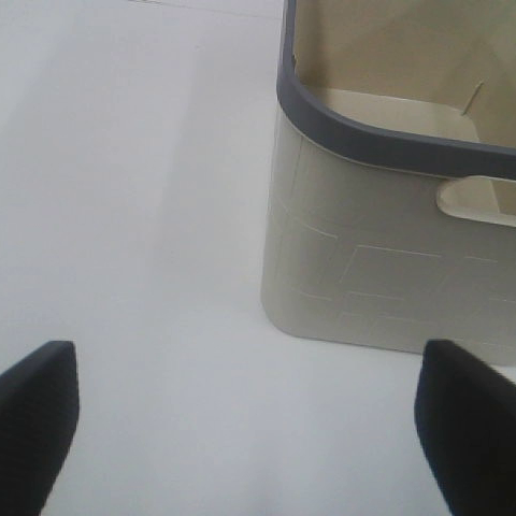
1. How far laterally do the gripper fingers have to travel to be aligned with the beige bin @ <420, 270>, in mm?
100 mm to the right
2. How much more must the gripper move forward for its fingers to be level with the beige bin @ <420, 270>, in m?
0.174 m
